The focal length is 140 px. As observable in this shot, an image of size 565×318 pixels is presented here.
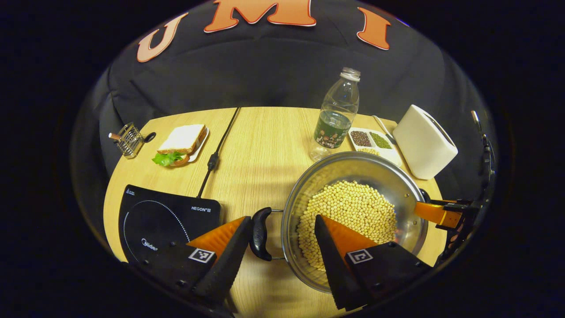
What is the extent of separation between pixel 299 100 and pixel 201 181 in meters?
0.475

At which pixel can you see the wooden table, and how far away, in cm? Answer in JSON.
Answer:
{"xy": [260, 150], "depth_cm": 32.2}

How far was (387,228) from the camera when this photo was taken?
7.37 inches

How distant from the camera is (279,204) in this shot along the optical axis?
239 mm

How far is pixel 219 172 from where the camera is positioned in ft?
0.907

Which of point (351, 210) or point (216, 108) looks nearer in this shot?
point (351, 210)

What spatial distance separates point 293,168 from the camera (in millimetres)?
293

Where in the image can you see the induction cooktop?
[163,221]

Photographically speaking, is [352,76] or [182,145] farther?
[182,145]

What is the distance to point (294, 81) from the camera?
17.32 inches

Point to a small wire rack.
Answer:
[129,140]

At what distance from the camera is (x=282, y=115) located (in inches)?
16.85

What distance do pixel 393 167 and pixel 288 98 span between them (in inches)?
18.07

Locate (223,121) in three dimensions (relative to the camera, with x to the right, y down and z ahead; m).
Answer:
(-0.188, -0.143, 0.405)

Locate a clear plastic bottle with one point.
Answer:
(338, 117)

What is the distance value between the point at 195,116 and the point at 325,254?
22.79 inches

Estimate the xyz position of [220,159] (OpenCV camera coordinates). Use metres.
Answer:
(-0.142, -0.003, 0.300)

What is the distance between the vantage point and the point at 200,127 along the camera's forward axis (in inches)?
12.86

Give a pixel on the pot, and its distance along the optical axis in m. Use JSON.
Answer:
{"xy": [353, 217], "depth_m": 0.210}

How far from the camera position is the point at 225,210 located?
0.224 m

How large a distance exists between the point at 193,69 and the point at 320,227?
0.643 metres

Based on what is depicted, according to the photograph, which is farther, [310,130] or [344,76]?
[310,130]

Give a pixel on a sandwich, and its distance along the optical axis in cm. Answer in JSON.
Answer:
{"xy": [182, 143], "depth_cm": 28.2}
